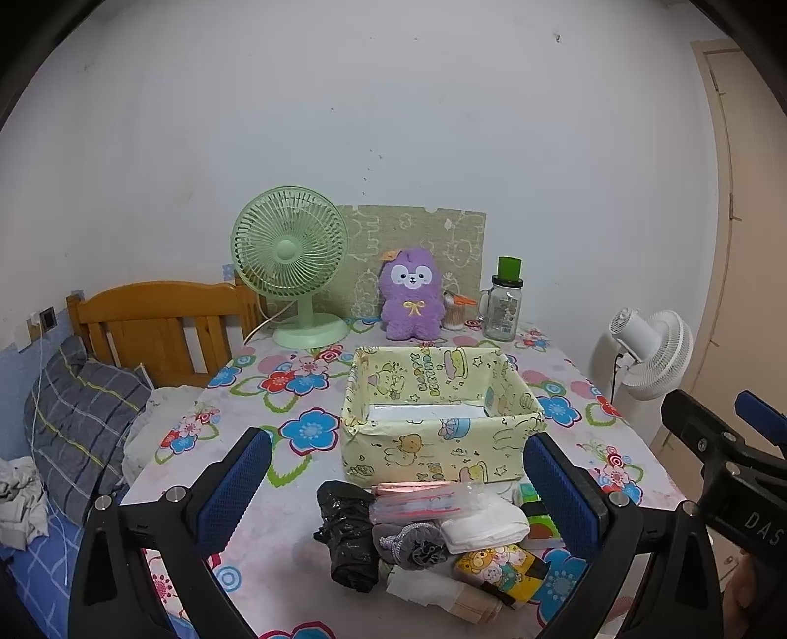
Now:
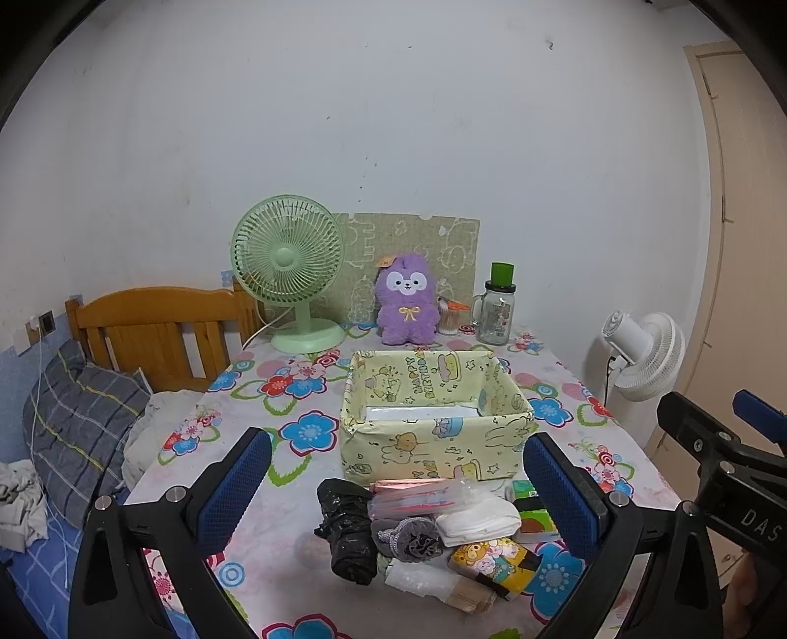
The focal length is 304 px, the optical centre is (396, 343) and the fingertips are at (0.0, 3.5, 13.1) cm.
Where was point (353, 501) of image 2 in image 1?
[355, 504]
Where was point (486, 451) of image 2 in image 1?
[493, 453]
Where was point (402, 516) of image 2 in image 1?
[406, 522]
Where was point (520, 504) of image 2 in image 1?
[528, 508]
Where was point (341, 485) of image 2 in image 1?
[341, 488]
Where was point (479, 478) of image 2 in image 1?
[485, 480]
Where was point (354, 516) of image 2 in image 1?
[355, 520]
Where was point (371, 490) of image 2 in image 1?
[373, 492]
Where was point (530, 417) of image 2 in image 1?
[541, 417]
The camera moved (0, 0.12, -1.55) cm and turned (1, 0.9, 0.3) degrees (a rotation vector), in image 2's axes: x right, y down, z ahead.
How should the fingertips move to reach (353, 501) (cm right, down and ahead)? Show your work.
Same point in image 1: (355, 504)
Lens distortion: too large to triangulate
Depth ~ 25.7 cm
Right of the camera ~ -4.0 cm
Down from the camera ~ 14.9 cm
Offset = (right, down, depth) - fingertips = (-4.0, 14.9, 25.7) - (0.0, 3.5, 13.1) = (-4.0, 11.4, 12.6) cm
Between the fingers? no
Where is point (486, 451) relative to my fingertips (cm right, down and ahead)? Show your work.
Same point in image 1: (493, 453)
Lens distortion: small
Corrected for the turn = (493, 453) rotated by (-1, -0.9, -0.3) degrees = (489, 458)
Disparity in y = 458 - 451 = 7 px, too small to triangulate
Depth ~ 29.0 cm
Right of the camera ~ 9.2 cm
Down from the camera ~ 11.1 cm
Offset = (right, down, depth) - fingertips = (9.2, 11.1, 29.0) - (0.0, 3.5, 13.1) = (9.2, 7.6, 15.9) cm
Between the fingers? no
